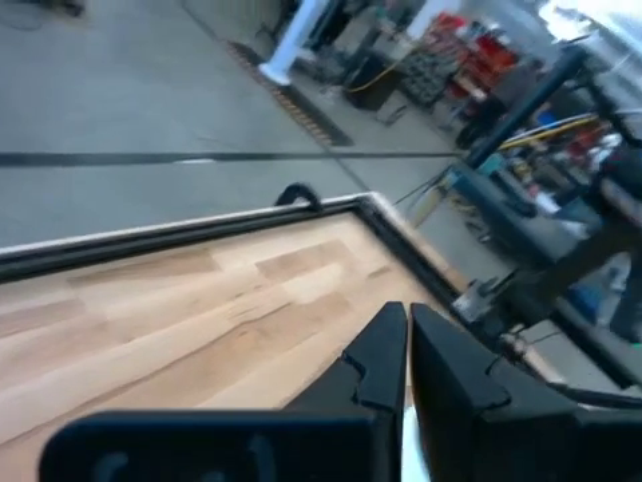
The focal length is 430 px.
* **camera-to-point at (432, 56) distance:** 4.32 m
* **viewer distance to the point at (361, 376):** 0.07 m
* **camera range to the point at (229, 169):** 2.41 m
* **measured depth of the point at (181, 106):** 2.63 m
